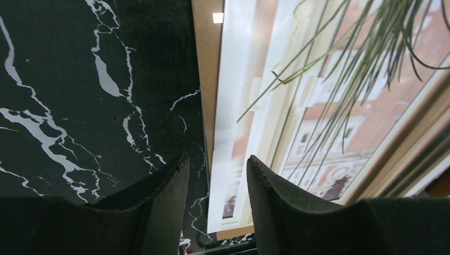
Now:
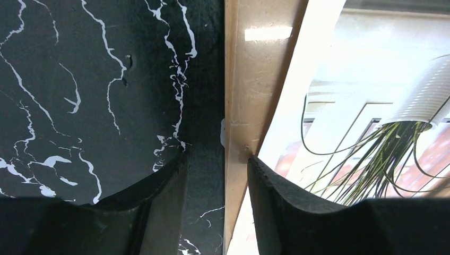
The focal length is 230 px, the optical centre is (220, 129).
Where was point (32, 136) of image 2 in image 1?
out of view
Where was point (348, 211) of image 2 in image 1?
on the gripper
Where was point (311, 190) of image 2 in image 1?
[312, 54]
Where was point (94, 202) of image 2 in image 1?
[8, 70]
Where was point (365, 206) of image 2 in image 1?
on the gripper
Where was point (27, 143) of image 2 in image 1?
out of view
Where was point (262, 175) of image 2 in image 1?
on the gripper
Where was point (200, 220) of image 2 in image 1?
[171, 116]
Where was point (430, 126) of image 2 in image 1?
out of view
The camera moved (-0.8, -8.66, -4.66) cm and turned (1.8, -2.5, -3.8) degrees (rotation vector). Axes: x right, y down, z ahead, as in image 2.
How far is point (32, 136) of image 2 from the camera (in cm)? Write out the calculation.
Match in image 1: out of view, so can't triangulate
Estimated depth ≈ 12.4 cm
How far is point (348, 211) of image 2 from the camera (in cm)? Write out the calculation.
Match in image 1: it moves with the camera, so can't triangulate
Estimated depth ≈ 3.8 cm
